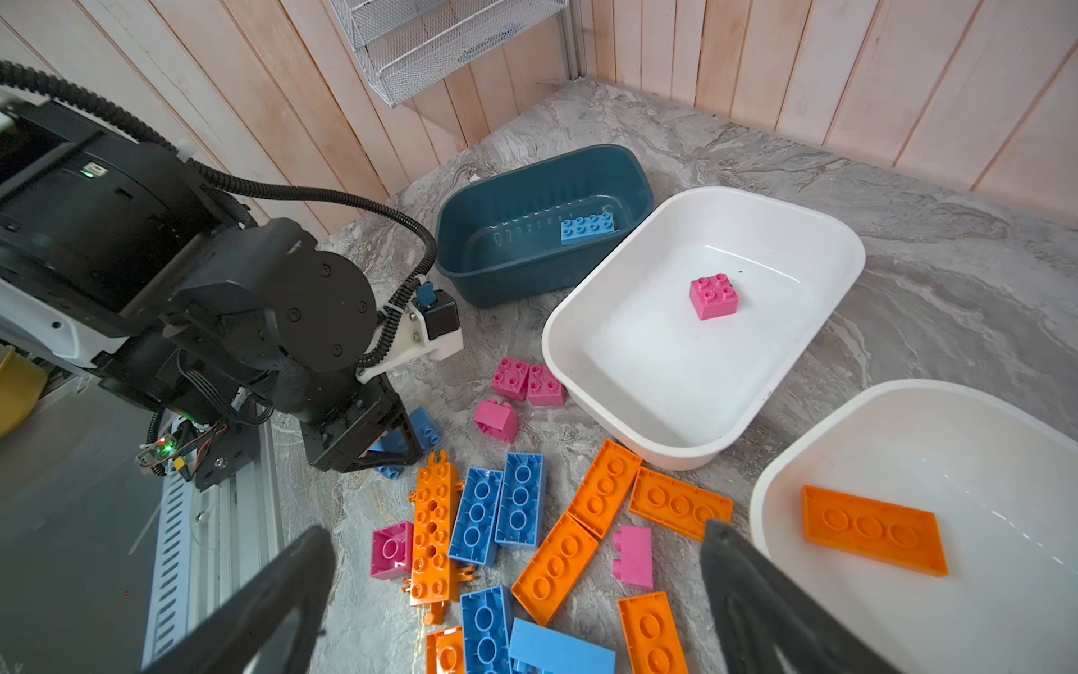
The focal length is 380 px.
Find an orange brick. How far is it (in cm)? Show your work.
Position in the image: (653, 642)
Edges: (626, 643), (676, 631)
Span in pixels = sqrt((676 - 626)^2 + (643 - 631)^2) = 51 px
True span: about 3.2 cm
Depth = focal length * true span / span in pixels = 380 * 3.2 / 51 = 23.8 cm
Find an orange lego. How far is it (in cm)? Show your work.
Position in the image: (885, 532)
Edges: (869, 557), (882, 502)
Span in pixels = sqrt((882 - 869)^2 + (557 - 502)^2) = 57 px
True span: about 3.3 cm
Depth = focal length * true span / span in pixels = 380 * 3.3 / 57 = 22.0 cm
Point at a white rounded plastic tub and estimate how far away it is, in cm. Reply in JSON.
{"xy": [671, 377], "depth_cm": 33.2}
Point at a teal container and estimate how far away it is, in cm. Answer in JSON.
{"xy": [480, 230], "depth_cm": 52.5}
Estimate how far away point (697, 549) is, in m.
0.260
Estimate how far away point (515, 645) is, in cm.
23.3
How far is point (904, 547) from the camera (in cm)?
21.8
